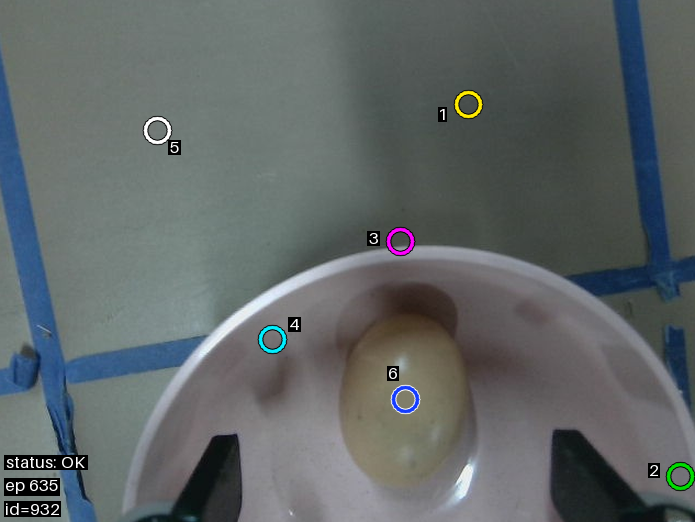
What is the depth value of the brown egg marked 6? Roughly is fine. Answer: 0.16 metres
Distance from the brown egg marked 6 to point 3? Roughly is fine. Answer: 0.06 metres
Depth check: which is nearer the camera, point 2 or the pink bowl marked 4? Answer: Point 2
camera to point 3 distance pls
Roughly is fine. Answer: 0.19 metres
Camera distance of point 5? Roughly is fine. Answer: 0.19 metres
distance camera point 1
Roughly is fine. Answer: 0.19 metres
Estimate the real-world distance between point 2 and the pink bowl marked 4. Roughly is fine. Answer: 0.12 metres
